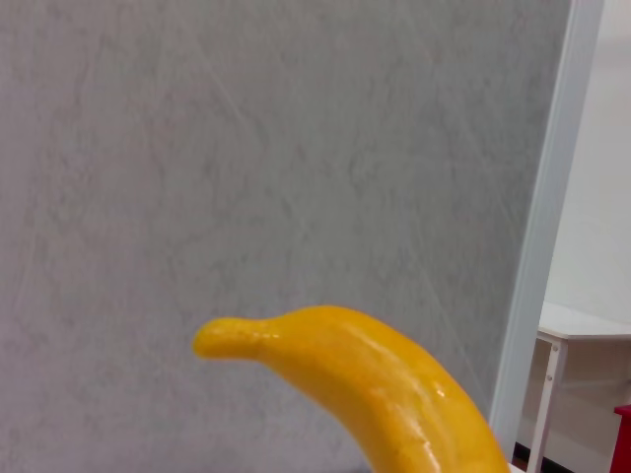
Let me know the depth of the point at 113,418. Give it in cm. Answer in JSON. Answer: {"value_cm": 56.6}
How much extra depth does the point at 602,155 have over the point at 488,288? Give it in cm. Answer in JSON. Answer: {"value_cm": 133.0}
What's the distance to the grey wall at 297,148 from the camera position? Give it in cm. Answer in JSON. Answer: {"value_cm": 61.9}
